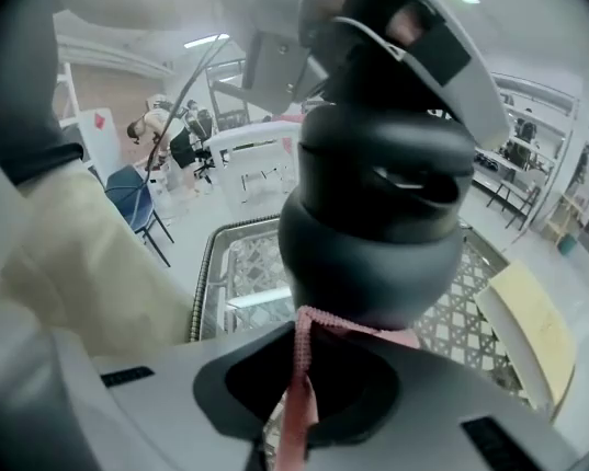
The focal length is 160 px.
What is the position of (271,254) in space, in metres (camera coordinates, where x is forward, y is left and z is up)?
(0.325, 0.046, -0.038)

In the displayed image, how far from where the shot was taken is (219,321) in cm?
22.7

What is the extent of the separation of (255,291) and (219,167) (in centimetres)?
99.4

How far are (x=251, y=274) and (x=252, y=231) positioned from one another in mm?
115

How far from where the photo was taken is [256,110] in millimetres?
4169

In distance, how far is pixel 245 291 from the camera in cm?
26.5

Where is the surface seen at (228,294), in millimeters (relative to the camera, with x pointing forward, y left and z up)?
(263, 112, -99)

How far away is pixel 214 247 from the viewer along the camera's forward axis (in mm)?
346

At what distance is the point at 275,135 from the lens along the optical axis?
3.026 feet

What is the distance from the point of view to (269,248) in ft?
1.11

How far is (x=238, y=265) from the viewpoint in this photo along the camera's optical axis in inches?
12.16

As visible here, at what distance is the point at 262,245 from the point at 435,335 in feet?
1.12

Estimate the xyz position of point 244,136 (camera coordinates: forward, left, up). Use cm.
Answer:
(88.2, 29.8, 58.3)

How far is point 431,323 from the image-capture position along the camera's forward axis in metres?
0.18

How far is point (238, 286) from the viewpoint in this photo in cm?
27.4
